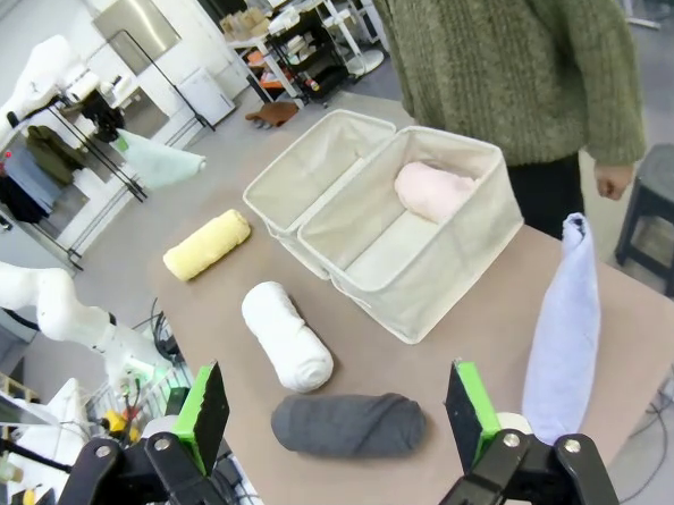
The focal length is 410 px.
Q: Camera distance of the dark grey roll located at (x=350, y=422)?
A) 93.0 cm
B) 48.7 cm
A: B
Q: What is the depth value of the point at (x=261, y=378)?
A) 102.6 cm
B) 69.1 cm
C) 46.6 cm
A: B
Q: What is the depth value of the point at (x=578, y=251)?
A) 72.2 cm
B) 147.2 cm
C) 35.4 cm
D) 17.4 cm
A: C
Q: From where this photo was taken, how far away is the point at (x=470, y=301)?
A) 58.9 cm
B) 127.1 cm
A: A
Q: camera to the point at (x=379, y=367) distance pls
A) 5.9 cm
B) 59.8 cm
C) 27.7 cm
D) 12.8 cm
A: B
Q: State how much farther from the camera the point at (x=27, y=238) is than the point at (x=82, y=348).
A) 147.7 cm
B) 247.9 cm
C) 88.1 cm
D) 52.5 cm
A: D
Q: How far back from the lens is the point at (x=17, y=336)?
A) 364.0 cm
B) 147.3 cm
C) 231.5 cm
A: A
